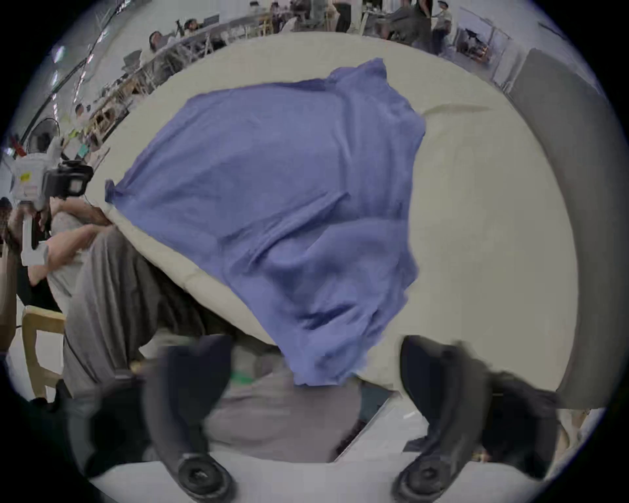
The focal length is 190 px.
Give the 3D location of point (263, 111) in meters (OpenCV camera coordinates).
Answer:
(-0.091, -0.250, 0.262)

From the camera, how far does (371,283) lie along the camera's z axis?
173 mm

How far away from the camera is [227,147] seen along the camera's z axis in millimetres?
235

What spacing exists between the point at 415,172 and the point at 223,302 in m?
0.29

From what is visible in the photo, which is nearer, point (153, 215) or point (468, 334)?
point (468, 334)

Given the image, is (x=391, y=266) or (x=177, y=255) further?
(x=177, y=255)

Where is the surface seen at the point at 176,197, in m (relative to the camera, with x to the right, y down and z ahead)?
(-0.201, -0.079, 0.216)

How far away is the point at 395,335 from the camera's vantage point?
0.16 metres

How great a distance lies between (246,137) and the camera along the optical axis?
0.24m

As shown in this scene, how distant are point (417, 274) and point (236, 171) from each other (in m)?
0.25

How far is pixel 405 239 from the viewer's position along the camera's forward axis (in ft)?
0.60

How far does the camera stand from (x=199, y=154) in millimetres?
239

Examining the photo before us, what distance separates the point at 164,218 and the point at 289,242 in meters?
0.20

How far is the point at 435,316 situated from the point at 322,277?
0.411 feet

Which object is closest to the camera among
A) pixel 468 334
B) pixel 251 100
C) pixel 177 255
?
pixel 468 334

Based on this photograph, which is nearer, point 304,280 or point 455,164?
point 304,280

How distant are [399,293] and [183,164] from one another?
1.171 feet

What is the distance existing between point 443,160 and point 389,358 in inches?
10.82

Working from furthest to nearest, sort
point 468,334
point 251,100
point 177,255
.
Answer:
point 251,100 > point 177,255 > point 468,334

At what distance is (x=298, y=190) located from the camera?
20.2 cm

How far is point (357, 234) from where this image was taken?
0.587 ft

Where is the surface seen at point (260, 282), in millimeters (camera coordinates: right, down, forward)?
(-54, 30, 178)

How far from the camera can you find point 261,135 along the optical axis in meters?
0.24
